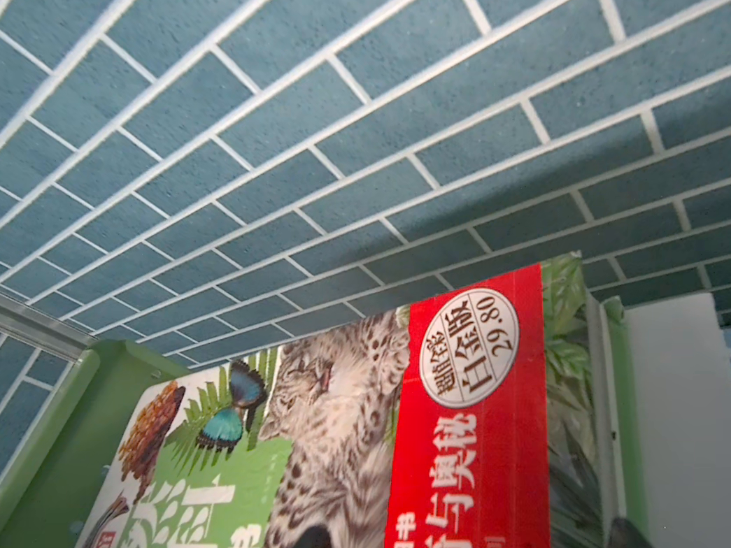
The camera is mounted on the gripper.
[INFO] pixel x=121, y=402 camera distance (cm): 34.0
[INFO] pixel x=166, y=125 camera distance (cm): 38.9
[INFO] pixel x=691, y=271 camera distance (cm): 35.9
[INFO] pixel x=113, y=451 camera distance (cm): 33.0
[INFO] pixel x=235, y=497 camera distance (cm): 19.8
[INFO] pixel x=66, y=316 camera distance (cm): 72.8
